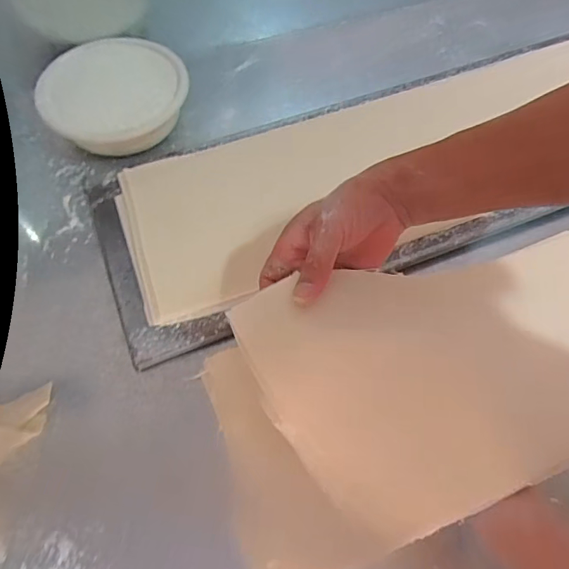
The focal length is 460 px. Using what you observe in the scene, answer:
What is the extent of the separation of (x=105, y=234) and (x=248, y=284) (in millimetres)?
190

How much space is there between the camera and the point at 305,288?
0.372 m

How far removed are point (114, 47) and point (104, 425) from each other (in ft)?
1.659

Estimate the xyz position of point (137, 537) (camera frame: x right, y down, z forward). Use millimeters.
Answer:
(-136, 234, 422)

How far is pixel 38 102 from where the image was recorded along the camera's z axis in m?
0.583

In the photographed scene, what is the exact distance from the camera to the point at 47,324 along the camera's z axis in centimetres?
51.2

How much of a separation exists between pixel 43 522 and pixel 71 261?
280mm

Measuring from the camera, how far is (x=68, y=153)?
63.2cm

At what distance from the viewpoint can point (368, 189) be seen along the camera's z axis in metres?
0.397

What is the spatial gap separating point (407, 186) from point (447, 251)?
20.1cm

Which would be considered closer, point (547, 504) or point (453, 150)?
point (547, 504)

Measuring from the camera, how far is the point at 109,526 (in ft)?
1.393

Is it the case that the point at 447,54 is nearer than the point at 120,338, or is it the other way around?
the point at 120,338

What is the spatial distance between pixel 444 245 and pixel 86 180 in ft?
1.524

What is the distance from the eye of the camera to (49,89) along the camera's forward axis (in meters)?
0.583

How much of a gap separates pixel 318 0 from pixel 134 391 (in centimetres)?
91.3

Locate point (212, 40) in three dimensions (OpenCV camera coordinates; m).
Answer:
(-0.173, -0.587, 1.098)

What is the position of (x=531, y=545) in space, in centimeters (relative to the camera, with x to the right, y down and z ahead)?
(14.8, 15.6, 27.3)

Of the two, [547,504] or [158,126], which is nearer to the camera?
[547,504]

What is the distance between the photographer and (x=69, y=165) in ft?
2.026

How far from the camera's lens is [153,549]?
420 mm

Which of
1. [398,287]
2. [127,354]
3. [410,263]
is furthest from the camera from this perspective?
[410,263]

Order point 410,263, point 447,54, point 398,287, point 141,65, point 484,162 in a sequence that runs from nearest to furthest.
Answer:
1. point 484,162
2. point 398,287
3. point 410,263
4. point 141,65
5. point 447,54
